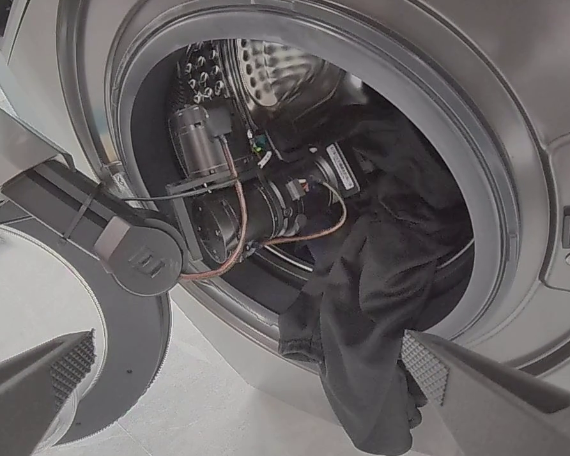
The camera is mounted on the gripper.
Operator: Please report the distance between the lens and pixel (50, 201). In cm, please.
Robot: 19.6 centimetres
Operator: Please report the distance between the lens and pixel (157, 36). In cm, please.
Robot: 16.5 centimetres
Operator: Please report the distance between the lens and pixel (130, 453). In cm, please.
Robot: 63.1 centimetres
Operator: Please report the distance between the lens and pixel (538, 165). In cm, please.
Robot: 12.4 centimetres
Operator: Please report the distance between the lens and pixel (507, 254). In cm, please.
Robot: 16.1 centimetres
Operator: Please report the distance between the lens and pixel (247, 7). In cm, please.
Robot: 13.0 centimetres
